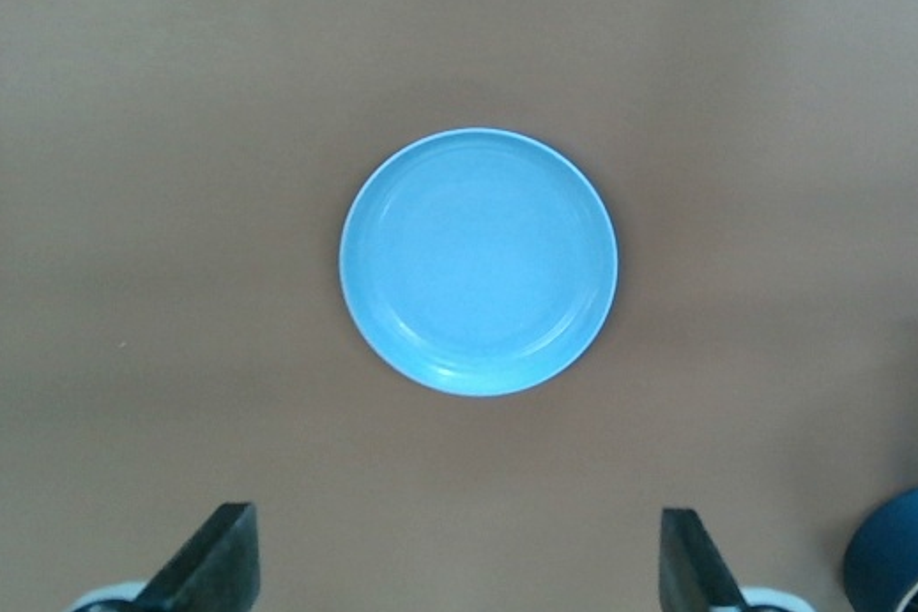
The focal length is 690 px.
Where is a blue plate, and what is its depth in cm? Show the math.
Position in the image: (480, 237)
Opposite edges: (340, 261), (616, 261)
Apparent size = 616 - 340 = 276 px
Actual size ≈ 19.8 cm
Distance = focal length × actual size / apparent size = 690 × 19.8 / 276 = 49.5 cm
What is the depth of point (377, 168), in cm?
47.0
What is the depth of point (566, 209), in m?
0.490
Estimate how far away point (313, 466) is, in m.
0.558
